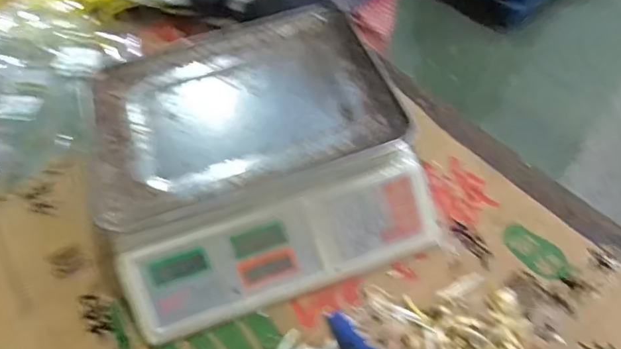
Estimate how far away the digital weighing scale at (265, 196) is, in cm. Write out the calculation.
Opposite edges: (95, 223), (409, 113)
Physical size ~ 38.8 cm
Apparent size = sqrt((409 - 95)**2 + (223 - 113)**2) = 333 px
Focal length ~ 490 px
Depth = focal length * physical size / apparent size = 490 * 38.8 / 333 = 57.1 cm
